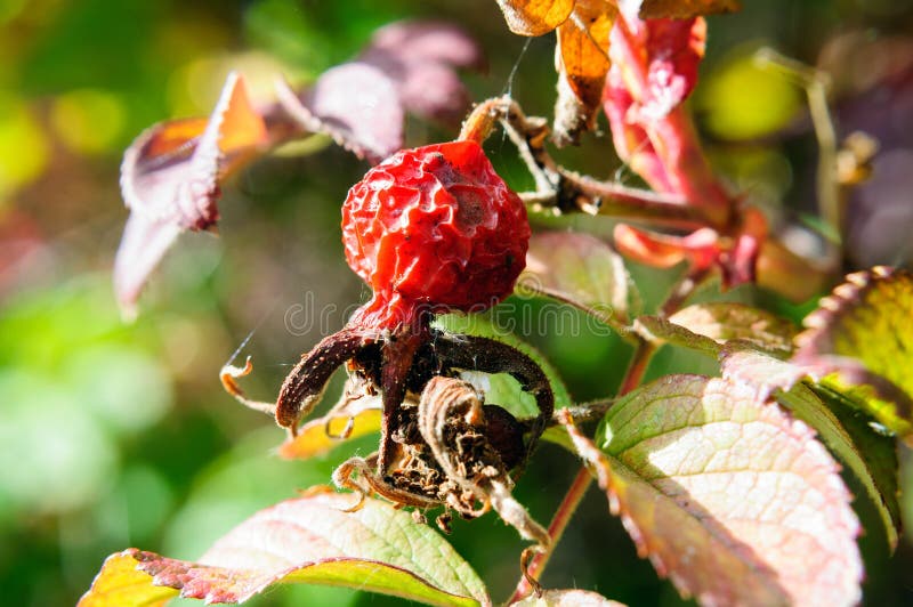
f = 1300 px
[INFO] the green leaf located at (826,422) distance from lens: 10.9 cm.
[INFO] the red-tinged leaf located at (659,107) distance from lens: 13.3 cm.
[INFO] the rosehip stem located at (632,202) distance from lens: 13.9 cm.
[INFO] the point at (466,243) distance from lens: 11.6 cm.
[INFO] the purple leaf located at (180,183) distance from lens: 13.3 cm.
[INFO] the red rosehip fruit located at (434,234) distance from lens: 11.6 cm.
